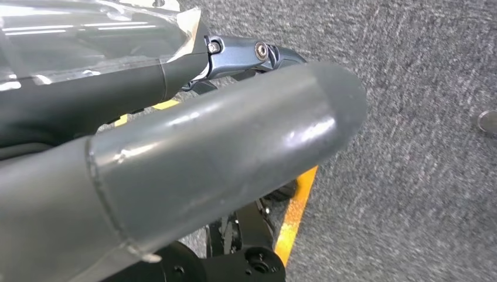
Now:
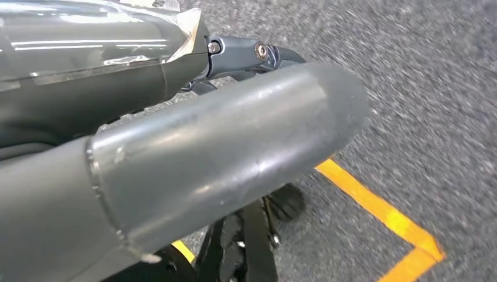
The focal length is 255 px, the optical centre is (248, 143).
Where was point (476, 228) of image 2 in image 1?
[417, 137]
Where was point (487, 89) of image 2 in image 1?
[380, 23]
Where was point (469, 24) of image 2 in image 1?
out of view
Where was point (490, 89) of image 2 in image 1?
[382, 23]
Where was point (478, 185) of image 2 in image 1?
[405, 102]
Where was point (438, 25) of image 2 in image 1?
out of view
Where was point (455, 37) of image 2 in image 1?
out of view
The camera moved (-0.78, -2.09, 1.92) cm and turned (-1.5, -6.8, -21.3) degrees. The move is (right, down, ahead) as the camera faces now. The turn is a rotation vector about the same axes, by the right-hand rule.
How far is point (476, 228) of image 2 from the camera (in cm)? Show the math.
Same point in image 1: (417, 137)
Lens distortion: small
Corrected for the turn = (417, 137) rotated by (1.5, 6.8, 21.3) degrees = (454, 203)
Shift in y = 203 - 228 = -25 px
Pixels from centre = 203 - 143 = 60 px
Depth = (focal length * move down - pixels from centre * move ahead) / shift = (255 * (-2.09) - 60 * 1.92) / (-25) = (-532.95 - 115.2) / (-25) = -648.15 / (-25) = 25.9 cm
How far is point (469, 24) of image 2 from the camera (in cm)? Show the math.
Same point in image 1: out of view, so can't triangulate
Depth ≈ 23.9 cm
